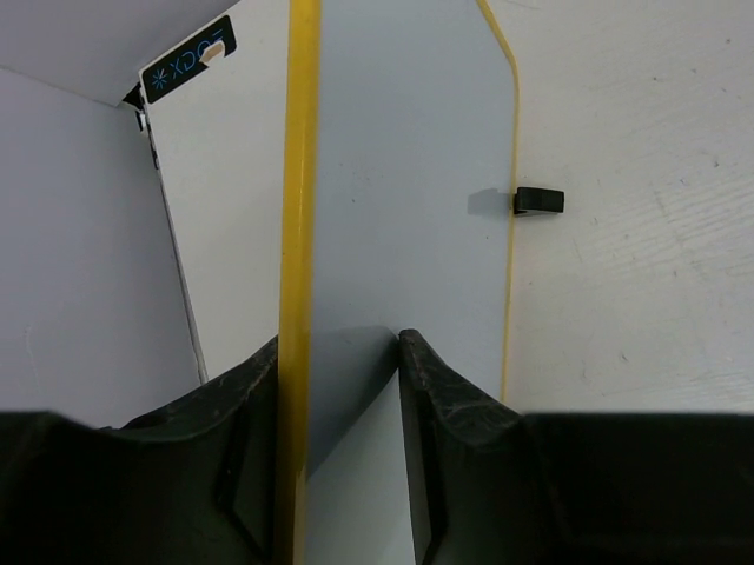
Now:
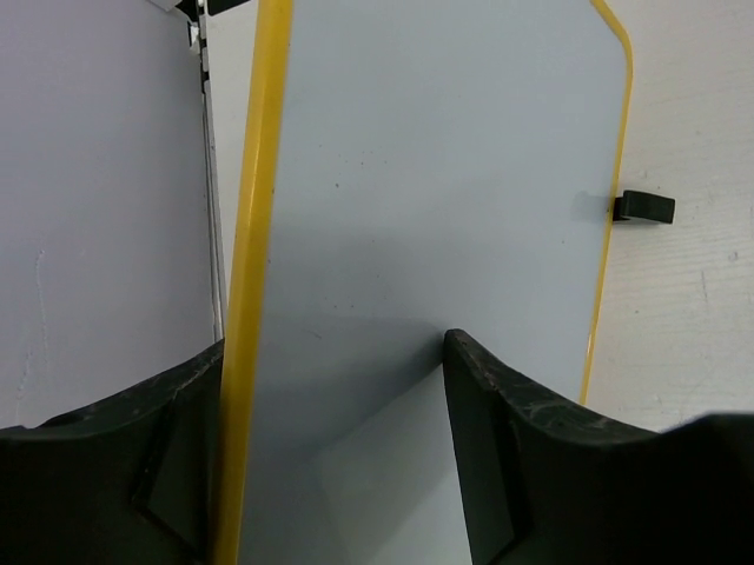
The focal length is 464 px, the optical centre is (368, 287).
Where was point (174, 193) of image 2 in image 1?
[143, 262]
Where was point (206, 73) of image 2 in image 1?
[155, 152]
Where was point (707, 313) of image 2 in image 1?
[607, 286]
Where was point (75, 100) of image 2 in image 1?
[40, 196]
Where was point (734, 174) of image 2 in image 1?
[602, 162]
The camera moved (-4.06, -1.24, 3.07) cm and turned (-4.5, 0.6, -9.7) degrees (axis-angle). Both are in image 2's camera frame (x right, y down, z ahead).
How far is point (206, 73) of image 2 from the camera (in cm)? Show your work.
In image 1: (155, 152)
Lens distortion: small
Without the rotation = (155, 152) rotated by (4.5, -0.6, 9.7) degrees = (173, 75)
Parallax in x = 173 − 206 = -33 px
Pixels from centre = 173 − 368 = -195 px
Depth = (focal length × move right − pixels from centre × move ahead) ÷ parallax = (464 × (-4.06) − (-195) × 3.07) ÷ (-33) = (-1883.84 − (-598.65)) ÷ (-33) = -1285.19 ÷ (-33) = 38.9 cm
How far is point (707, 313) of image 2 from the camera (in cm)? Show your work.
In image 1: (607, 286)
Lens distortion: small
Without the rotation = (607, 286) rotated by (4.5, -0.6, 9.7) degrees = (601, 289)
Parallax in x = 601 − 707 = -106 px
Pixels from centre = 601 − 368 = 233 px
Depth = (focal length × move right − pixels from centre × move ahead) ÷ parallax = (464 × (-4.06) − 233 × 3.07) ÷ (-106) = (-1883.84 − 715.31) ÷ (-106) = -2599.15 ÷ (-106) = 24.5 cm
